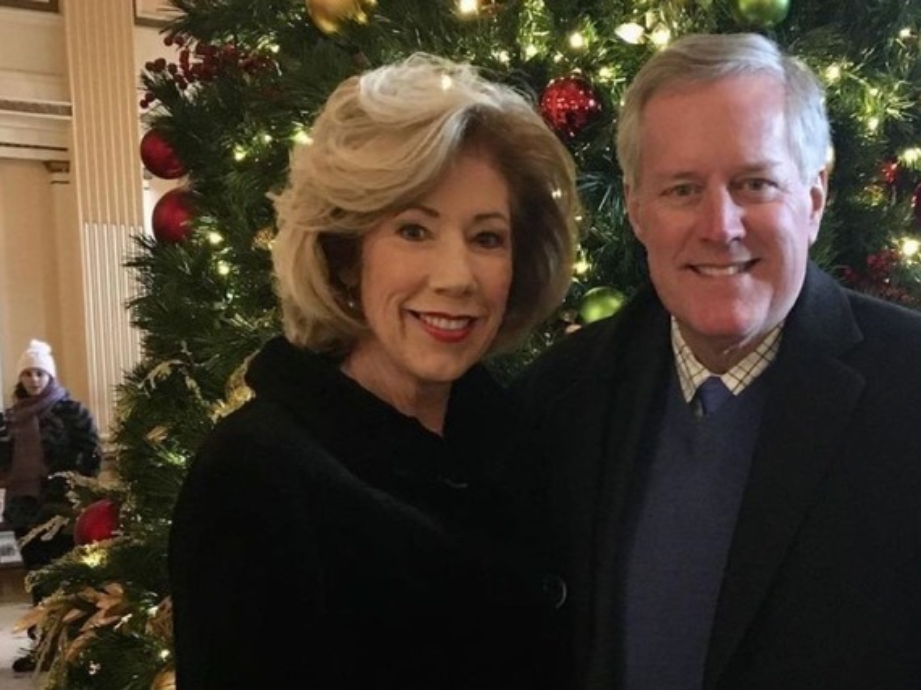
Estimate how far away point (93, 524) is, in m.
2.213
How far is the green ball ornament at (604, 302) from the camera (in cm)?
165.5
